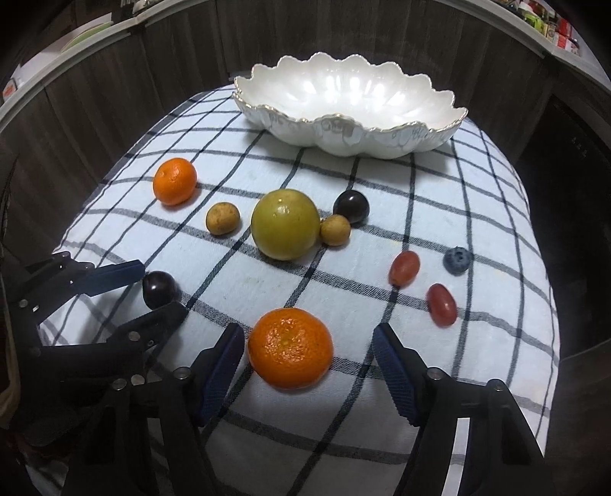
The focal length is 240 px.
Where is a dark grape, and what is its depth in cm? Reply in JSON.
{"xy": [350, 206], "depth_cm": 16.8}
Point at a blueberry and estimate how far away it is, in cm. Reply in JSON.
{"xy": [456, 260], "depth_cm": 15.0}
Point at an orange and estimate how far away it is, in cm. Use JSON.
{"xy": [290, 347], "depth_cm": 10.5}
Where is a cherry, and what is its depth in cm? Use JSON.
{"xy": [160, 289], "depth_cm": 13.4}
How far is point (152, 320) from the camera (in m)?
0.114
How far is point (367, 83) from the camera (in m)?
0.288
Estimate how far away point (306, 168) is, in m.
0.217
